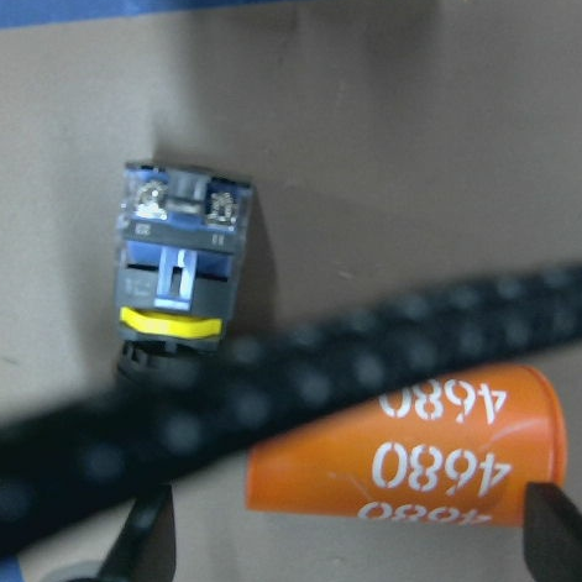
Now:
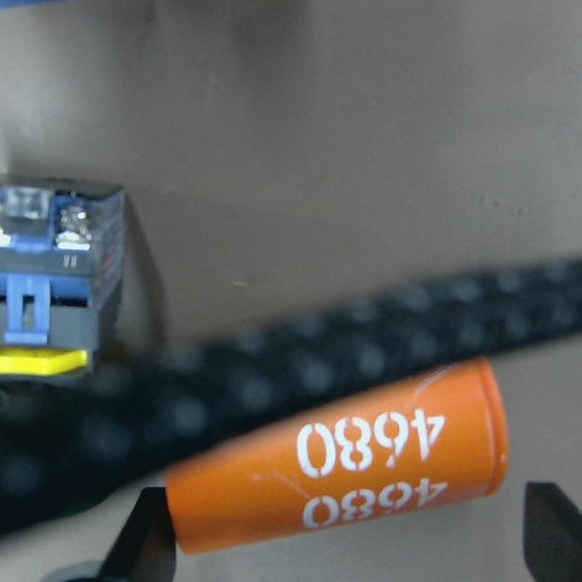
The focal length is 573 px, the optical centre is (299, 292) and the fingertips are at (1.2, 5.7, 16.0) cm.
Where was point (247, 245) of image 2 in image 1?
[356, 239]
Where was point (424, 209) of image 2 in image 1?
[525, 218]
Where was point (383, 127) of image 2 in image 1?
[494, 139]
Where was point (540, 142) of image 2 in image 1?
out of view
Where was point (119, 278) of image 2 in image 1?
[242, 260]
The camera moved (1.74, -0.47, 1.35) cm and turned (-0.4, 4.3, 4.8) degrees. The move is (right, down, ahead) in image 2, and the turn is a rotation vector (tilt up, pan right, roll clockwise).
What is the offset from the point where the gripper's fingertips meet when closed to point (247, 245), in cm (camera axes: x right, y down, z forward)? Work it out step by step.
Match in image 1: (356, 239)
Lens distortion: small
With the camera's turn undone = (356, 239) rotated by (0.4, -4.3, -4.8) degrees = (308, 232)
Disparity in x = 308 - 247 = 61 px
Pixels from centre = 308 - 299 = 9 px
Depth = (focal length · move right - pixels from centre · move ahead) / disparity = (573 · 1.74 - 9 · 1.35) / 61 = (997.02 - 12.15) / 61 = 984.87 / 61 = 16.1 cm
Right of the camera = (x - centre x) · depth / focal length = (247 - 299) · 16.1 / 573 = -1.5 cm
Down from the camera = (y - centre y) · depth / focal length = (245 - 292) · 16.1 / 573 = -1.3 cm
Offset = (right, down, depth) - fingertips = (-1.5, -1.3, 16.1) - (1.2, 5.7, 16.0) = (-2.7, -7.0, 0.1) cm
Between the fingers? no
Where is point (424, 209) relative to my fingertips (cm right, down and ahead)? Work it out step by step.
Match in image 1: (525, 218)
Lens distortion: small
With the camera's turn undone = (525, 218) rotated by (0.4, -4.3, -4.8) degrees = (470, 199)
Disparity in x = 470 - 424 = 46 px
Pixels from centre = 470 - 299 = 171 px
Depth = (focal length · move right - pixels from centre · move ahead) / disparity = (573 · 1.74 - 171 · 1.35) / 46 = (997.02 - 230.85) / 46 = 766.17 / 46 = 16.7 cm
Right of the camera = (x - centre x) · depth / focal length = (424 - 299) · 16.7 / 573 = 3.6 cm
Down from the camera = (y - centre y) · depth / focal length = (209 - 292) · 16.7 / 573 = -2.4 cm
Offset = (right, down, depth) - fingertips = (3.6, -2.4, 16.7) - (1.2, 5.7, 16.0) = (2.4, -8.1, 0.7) cm
Between the fingers? no
